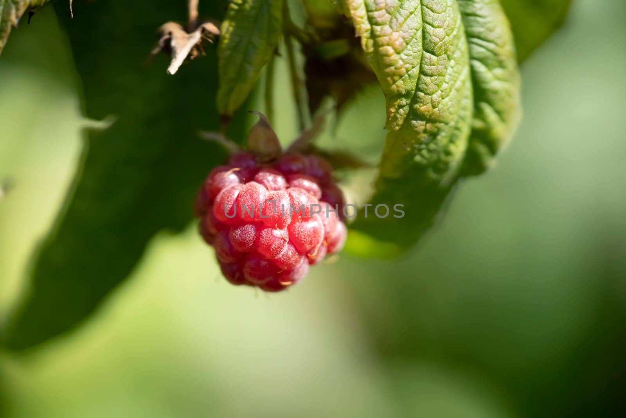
need width of the ripe red raspberry
Give it in cm. No need to be exact. Use a full sentence.
The width of the ripe red raspberry is 2 cm.
